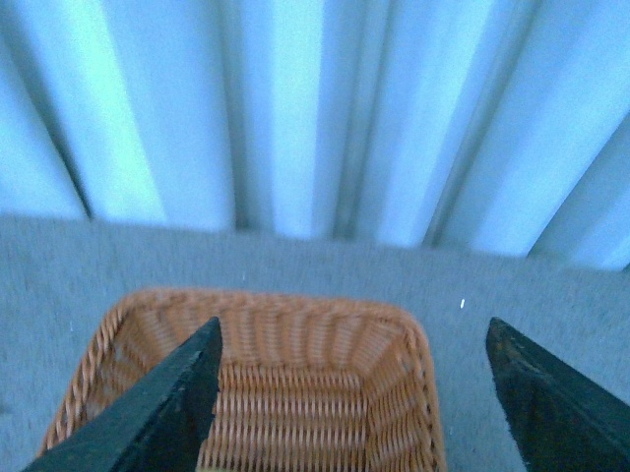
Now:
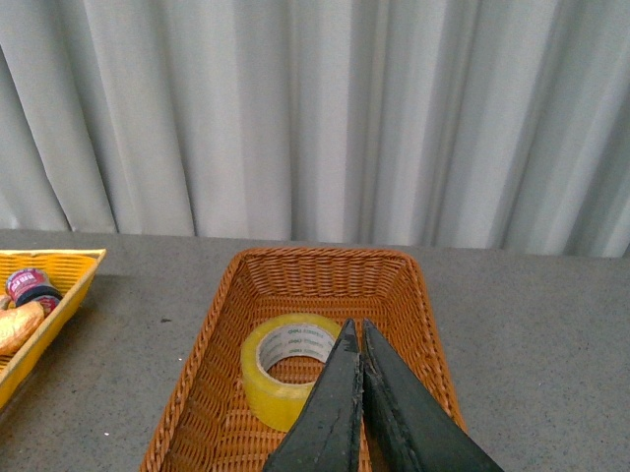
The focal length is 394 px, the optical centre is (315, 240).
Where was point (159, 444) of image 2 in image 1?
out of view
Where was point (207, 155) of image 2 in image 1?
[77, 101]
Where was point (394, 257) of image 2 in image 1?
[386, 320]
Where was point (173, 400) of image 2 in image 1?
out of view
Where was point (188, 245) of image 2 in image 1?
[72, 238]
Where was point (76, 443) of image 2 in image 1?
out of view
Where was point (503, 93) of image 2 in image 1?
[626, 14]
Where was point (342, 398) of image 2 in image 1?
on the gripper
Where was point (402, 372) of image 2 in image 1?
on the gripper
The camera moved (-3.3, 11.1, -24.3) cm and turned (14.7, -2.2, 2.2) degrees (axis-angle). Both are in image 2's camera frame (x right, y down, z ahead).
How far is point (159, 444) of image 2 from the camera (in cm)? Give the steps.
In image 1: out of view, so can't triangulate
Estimated depth: about 29.4 cm
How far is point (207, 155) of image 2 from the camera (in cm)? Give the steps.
In image 1: (77, 101)
Lens distortion: small
Without the rotation = (77, 101) rotated by (-14.7, 2.2, -2.2) degrees = (106, 217)
Shift in x = 106 - 207 = -101 px
Pixels from centre = 106 - 315 = -209 px
Depth = (focal length * move right - pixels from centre * move ahead) / shift = (394 * (-3.3) - (-209) * (-24.3)) / (-101) = (-1300.2 - 5078.7) / (-101) = -6378.9 / (-101) = 63.2 cm
